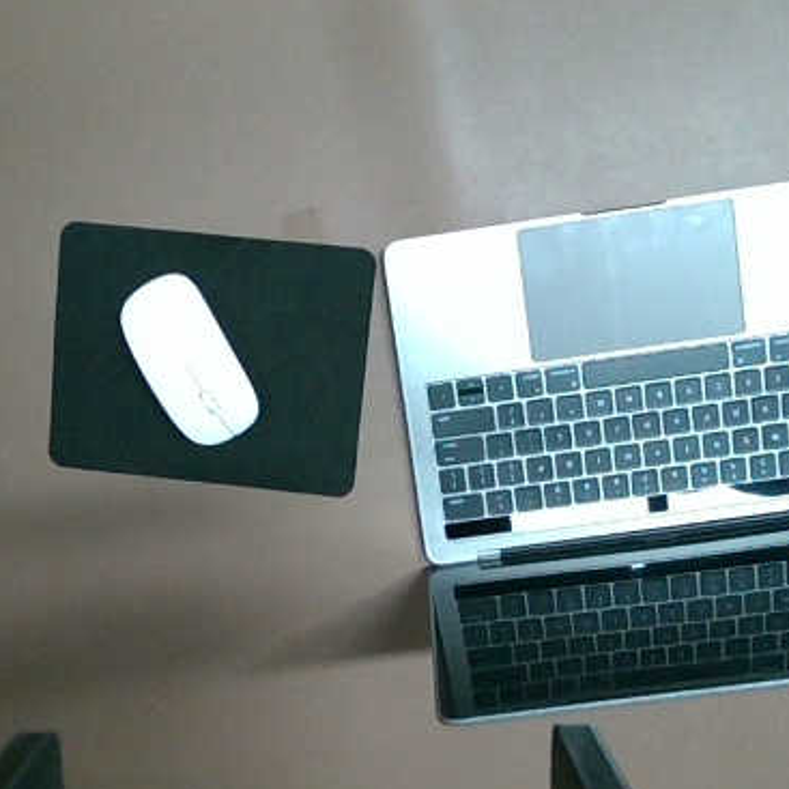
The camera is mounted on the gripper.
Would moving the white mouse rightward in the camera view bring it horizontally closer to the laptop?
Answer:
yes
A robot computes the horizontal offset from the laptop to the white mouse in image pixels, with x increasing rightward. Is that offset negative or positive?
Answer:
negative
